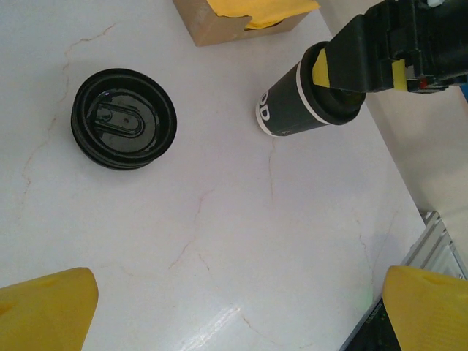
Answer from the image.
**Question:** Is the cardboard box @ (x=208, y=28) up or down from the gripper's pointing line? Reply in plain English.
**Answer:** To aim directly at the cardboard box @ (x=208, y=28), the end effector must shift, in its own frame, up.

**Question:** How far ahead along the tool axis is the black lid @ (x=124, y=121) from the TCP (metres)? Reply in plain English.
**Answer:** For the fingertips to be even with the black lid @ (x=124, y=121), the arm must advance 0.196 meters.

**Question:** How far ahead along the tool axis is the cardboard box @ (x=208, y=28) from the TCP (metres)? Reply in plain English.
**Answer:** For the fingertips to be even with the cardboard box, the arm must advance 0.324 meters.

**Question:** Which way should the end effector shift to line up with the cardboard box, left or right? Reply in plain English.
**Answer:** Aligning the TCP with the cardboard box requires a shift to the left.

